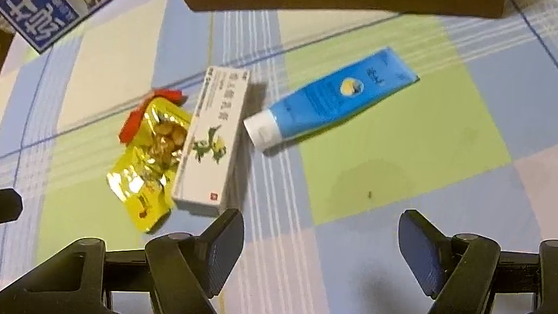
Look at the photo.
Would pulling the blue tube to the right bring it closer to the centre of the photo?
No
Suppose the robot wants the blue tube to leave its view as fast as possible. Should it rotate the camera left or right?
Left
